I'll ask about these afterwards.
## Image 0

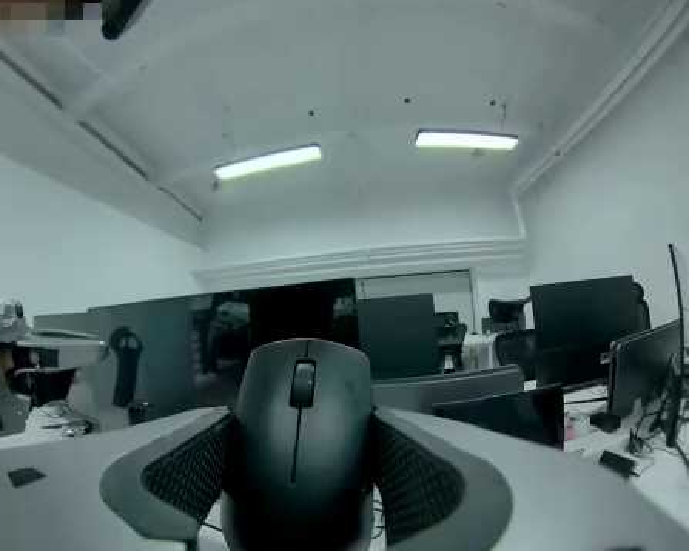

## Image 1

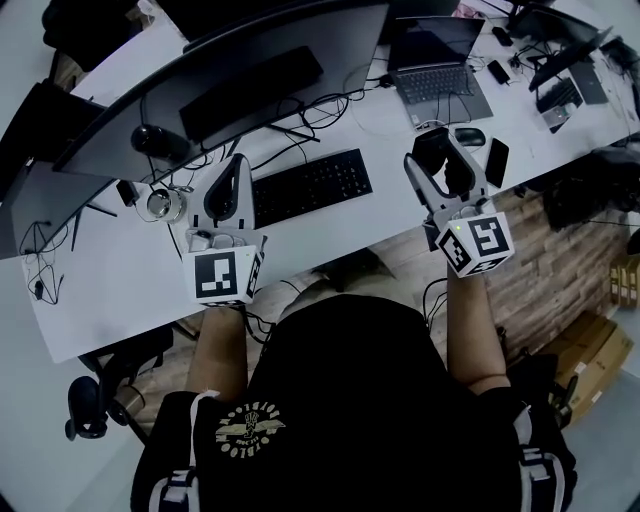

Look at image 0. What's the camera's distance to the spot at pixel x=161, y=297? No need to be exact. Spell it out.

Two hundred fifty centimetres.

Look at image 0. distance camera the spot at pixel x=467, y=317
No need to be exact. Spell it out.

Three hundred eighty-five centimetres.

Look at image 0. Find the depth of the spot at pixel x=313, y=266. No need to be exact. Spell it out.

Three hundred forty-nine centimetres.

